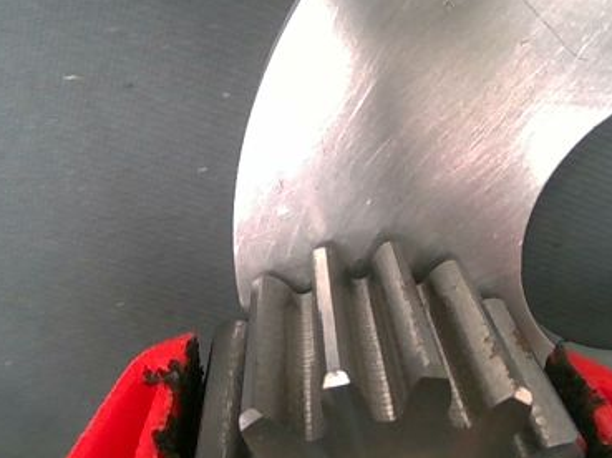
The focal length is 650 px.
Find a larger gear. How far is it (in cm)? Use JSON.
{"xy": [390, 455], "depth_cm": 7.2}
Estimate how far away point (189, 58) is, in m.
0.090
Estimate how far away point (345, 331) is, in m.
0.079
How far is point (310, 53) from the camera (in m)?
0.084
